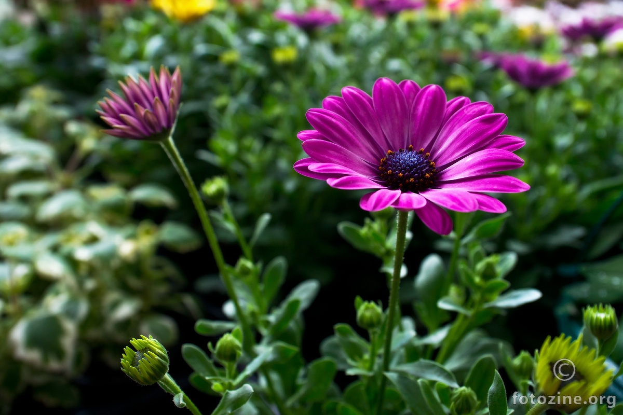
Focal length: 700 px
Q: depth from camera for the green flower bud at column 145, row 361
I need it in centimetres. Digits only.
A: 15.5
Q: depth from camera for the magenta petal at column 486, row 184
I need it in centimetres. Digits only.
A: 15.9
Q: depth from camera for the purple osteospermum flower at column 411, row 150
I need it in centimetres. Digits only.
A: 18.8
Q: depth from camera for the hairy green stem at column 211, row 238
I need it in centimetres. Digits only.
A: 18.8
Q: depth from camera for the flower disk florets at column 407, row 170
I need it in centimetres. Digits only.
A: 18.3
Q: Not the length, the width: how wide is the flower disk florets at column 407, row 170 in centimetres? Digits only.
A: 1.5
